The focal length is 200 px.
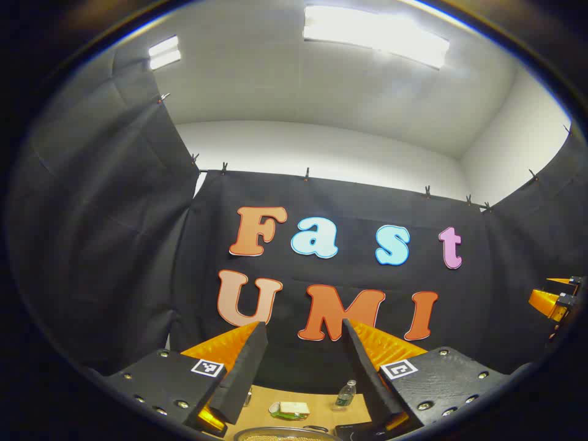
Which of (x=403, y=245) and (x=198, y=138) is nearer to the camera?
(x=403, y=245)

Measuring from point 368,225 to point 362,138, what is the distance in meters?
1.52

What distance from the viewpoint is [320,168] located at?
1659 mm

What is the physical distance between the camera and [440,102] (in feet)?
3.80

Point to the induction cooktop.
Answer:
[356, 431]

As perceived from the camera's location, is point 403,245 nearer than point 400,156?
Yes

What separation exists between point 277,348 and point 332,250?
22.32 inches

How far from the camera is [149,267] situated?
67.4 centimetres

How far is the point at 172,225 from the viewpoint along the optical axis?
2.897ft

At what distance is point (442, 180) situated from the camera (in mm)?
1613

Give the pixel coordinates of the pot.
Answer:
[285, 433]

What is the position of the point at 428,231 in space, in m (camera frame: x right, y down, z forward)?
(0.726, 0.065, 0.868)

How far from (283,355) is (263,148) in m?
1.92

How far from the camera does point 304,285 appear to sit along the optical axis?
792 mm

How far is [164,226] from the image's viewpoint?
2.692 ft

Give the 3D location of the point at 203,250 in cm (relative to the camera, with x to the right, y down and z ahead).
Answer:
(-46.8, 17.6, 91.5)

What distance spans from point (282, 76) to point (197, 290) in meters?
2.21

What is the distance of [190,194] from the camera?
1.06 metres

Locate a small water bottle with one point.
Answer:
[346, 393]

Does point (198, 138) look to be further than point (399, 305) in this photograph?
Yes
